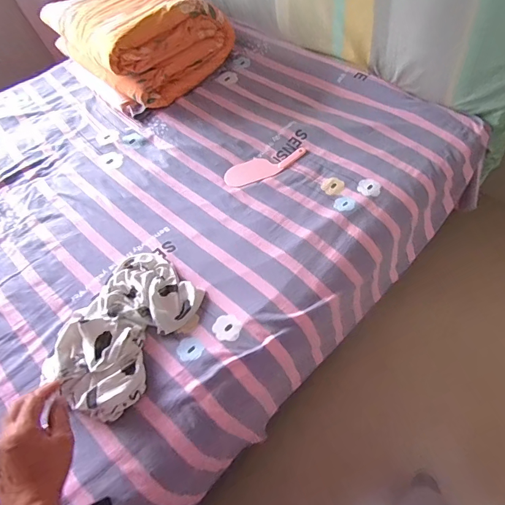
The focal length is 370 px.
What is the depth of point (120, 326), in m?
0.90
